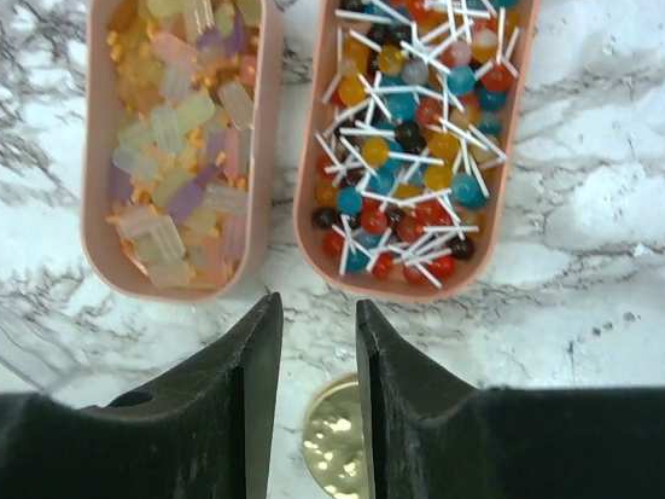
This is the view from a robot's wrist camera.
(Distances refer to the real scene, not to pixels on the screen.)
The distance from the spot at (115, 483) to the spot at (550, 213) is 26.3 cm.
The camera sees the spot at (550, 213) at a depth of 26.4 cm.
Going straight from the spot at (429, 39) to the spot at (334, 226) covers 10.9 cm.
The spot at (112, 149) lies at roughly 27.9 cm from the camera.
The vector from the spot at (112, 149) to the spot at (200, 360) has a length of 22.5 cm.
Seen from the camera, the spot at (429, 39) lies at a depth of 23.6 cm.
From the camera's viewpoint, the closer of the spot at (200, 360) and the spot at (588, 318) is the spot at (200, 360).
